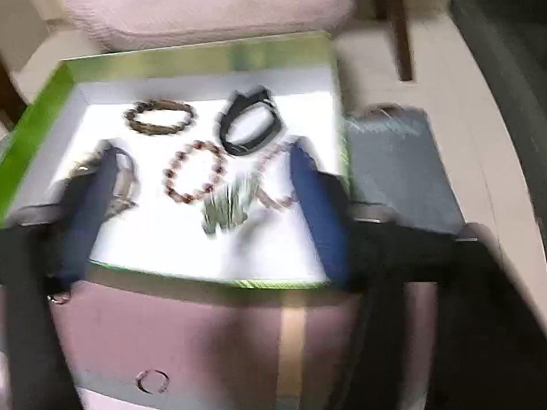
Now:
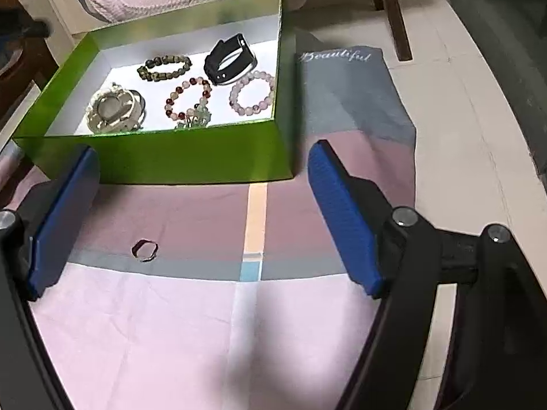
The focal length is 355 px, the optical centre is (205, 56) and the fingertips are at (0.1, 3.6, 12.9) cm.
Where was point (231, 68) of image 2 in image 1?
[253, 136]
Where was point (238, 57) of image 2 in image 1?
[263, 122]
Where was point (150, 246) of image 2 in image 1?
[160, 376]
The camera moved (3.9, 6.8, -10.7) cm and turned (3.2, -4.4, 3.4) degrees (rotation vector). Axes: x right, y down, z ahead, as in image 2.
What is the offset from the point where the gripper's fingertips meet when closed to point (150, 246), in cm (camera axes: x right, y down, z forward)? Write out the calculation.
In image 1: (160, 376)
Lens distortion: too large to triangulate
Estimated depth ≈ 26.0 cm
Right of the camera ≈ -4.5 cm
Down from the camera ≈ 15.6 cm
From the fingertips = (right, down, depth) − fingertips = (-4.5, 15.6, 26.0) − (0.1, 3.6, 12.9) = (-4.6, 12.0, 13.1) cm
Between the fingers? no
